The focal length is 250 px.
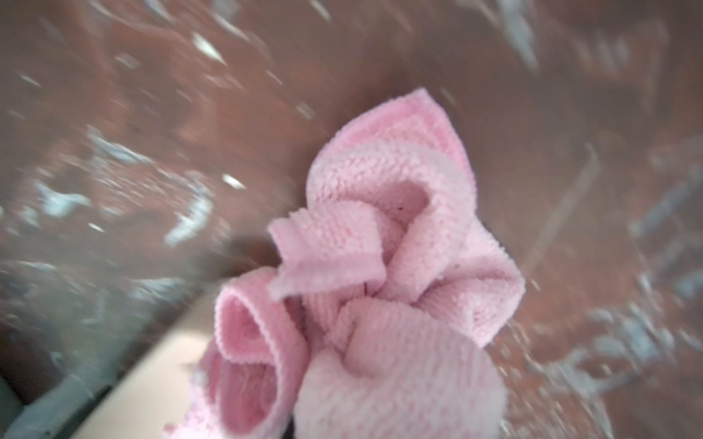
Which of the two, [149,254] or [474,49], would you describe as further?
[149,254]

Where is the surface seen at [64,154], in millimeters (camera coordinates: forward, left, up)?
(99, 113, 23)

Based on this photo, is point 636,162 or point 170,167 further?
point 170,167

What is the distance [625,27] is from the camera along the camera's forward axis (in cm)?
6.2

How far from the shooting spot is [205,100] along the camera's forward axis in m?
0.08

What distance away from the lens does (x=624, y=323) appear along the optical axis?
0.10 meters

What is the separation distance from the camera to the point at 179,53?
0.08 metres

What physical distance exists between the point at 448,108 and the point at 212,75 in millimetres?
75

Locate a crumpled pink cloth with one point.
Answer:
[398,258]

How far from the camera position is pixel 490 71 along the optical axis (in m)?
0.07

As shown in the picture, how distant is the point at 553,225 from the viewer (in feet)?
0.28

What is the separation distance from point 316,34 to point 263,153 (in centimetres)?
3.9

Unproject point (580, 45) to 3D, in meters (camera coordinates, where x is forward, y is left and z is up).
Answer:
(0.064, -0.061, 0.041)

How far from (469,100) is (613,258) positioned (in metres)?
0.07

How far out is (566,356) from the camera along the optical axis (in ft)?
0.34

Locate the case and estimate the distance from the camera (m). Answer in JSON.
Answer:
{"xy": [152, 379], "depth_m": 0.100}

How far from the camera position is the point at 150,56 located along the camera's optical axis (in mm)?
79

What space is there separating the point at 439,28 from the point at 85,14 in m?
0.11

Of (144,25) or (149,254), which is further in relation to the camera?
(149,254)
